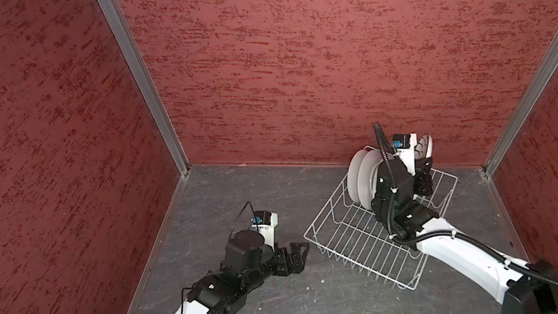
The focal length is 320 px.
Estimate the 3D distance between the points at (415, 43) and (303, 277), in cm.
74.7
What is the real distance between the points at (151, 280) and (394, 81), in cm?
95.3
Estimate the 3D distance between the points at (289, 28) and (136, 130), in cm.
54.8
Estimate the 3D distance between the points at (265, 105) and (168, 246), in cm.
55.9
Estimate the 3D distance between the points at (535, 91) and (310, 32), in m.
0.737
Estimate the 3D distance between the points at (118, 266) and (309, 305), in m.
0.536
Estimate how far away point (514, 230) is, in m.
1.132
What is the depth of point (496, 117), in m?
1.119
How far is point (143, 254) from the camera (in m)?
1.016
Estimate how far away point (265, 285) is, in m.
0.936
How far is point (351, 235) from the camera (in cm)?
101.9
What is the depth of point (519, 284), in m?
0.461
